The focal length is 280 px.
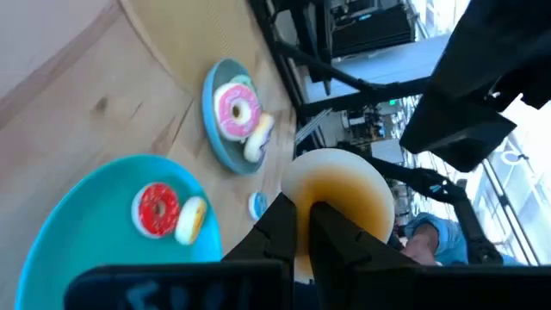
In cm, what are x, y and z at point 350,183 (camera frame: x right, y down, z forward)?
(2.6, 0.9, 9.9)

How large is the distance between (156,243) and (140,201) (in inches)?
1.99

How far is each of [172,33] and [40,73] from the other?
0.21 meters

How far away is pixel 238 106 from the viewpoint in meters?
0.44

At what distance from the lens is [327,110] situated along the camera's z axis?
0.82 meters

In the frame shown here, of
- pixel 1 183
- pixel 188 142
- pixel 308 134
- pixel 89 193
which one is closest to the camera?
pixel 1 183

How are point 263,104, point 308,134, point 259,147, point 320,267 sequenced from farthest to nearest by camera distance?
point 308,134
point 263,104
point 259,147
point 320,267

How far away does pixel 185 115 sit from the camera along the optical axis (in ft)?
1.25

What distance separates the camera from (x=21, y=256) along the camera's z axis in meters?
0.19

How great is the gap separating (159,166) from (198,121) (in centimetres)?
13.2

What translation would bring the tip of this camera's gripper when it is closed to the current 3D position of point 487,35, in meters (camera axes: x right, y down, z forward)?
(0.095, -0.080, 0.028)

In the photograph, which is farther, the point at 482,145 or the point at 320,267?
the point at 482,145

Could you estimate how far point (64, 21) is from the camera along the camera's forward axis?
25.2 cm

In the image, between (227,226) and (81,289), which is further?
(227,226)

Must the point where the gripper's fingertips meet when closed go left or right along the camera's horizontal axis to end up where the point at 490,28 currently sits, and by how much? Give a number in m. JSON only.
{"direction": "right", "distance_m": 0.094}

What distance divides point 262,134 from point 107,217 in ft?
0.85

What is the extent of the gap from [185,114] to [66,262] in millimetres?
227

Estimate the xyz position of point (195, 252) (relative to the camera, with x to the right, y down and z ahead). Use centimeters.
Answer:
(-9.7, 11.2, 32.5)

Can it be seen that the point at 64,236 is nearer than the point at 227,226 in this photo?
Yes

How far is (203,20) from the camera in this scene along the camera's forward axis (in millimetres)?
487

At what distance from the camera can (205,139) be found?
41.2 cm

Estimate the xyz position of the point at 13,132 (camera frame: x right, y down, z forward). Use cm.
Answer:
(-19.0, -1.8, 19.9)

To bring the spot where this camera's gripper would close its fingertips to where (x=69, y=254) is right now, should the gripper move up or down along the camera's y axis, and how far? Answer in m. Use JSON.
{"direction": "down", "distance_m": 0.054}

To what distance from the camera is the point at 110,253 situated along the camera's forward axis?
0.24 metres

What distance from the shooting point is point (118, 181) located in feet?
0.82

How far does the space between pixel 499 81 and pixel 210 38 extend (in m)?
0.44

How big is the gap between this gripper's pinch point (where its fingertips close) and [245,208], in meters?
0.38
